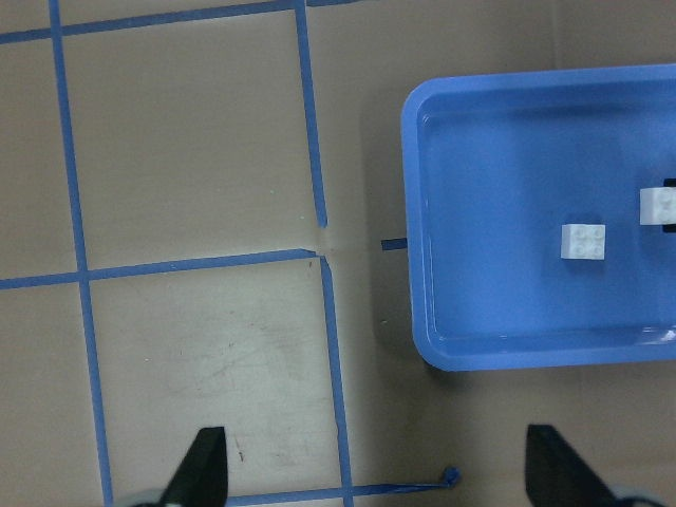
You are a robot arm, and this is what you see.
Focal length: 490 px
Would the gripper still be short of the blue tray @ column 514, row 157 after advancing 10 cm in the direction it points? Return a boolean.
true
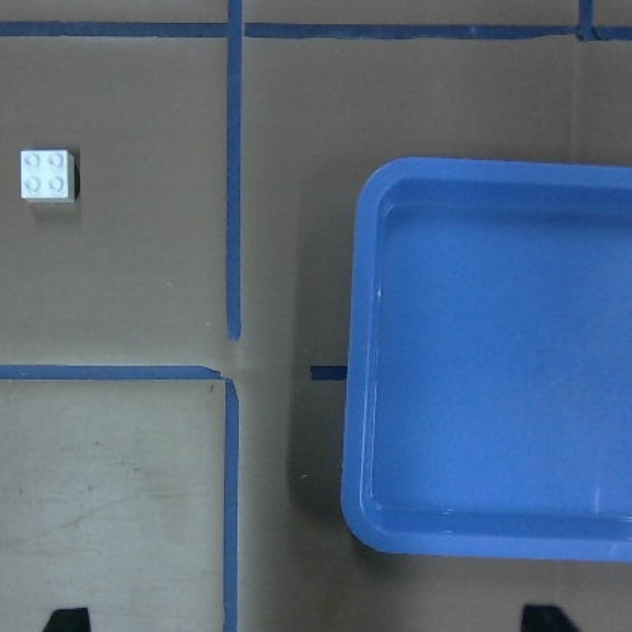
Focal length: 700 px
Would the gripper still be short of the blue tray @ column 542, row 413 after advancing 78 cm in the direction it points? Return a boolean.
false
